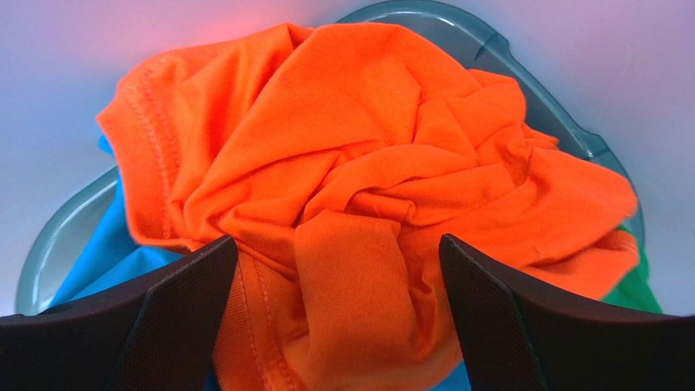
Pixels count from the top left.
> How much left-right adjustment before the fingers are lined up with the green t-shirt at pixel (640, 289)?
Right 15.4 cm.
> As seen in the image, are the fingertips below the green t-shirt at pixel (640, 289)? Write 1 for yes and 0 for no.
0.
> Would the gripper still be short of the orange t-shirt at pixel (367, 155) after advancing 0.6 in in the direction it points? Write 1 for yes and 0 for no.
1
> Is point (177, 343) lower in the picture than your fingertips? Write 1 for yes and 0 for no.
1.
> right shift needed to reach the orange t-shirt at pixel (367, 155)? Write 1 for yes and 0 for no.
1
